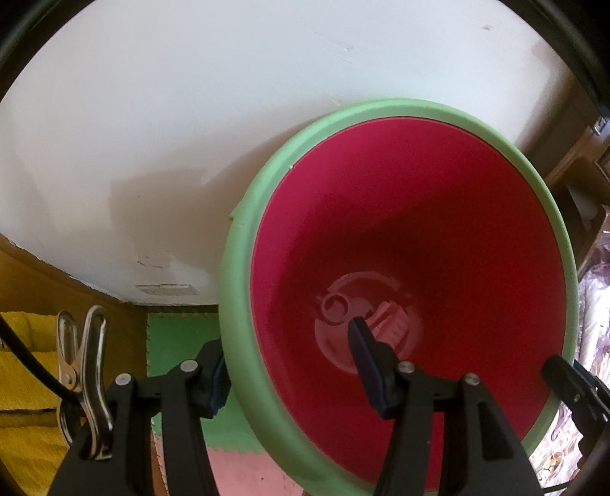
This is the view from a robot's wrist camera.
Question: ok so pixel (228,156) and pixel (230,252), which one is further away from the camera in this shot
Answer: pixel (228,156)

Question: depth of pixel (419,133)
I need it in m.
Answer: 0.144 metres

Question: Quick one: depth of pixel (495,267) (m)?
Answer: 0.166 metres

Question: Say the depth of pixel (453,178). I need it in m.
Answer: 0.165 metres

